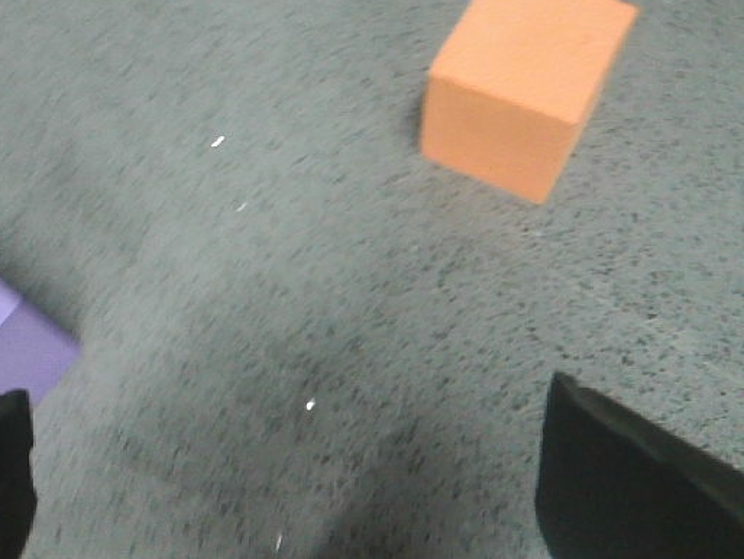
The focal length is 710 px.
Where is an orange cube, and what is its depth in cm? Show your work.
Position in the image: (517, 76)
Endpoints: (446, 42), (591, 110)
Size in the image = √((591 - 446)² + (110 - 42)²) = 160 px
Physical size ≈ 6.1 cm
Depth = focal length · physical size / size in the image = 710 · 6.1 / 160 = 27.1 cm
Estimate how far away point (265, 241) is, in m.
0.332
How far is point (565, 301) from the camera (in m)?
0.299
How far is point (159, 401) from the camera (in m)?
0.307
